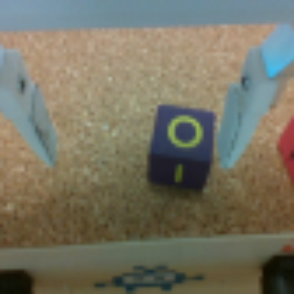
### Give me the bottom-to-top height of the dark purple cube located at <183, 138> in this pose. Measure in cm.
Its top is 3.5cm up.

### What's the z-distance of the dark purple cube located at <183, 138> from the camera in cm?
20.3cm.

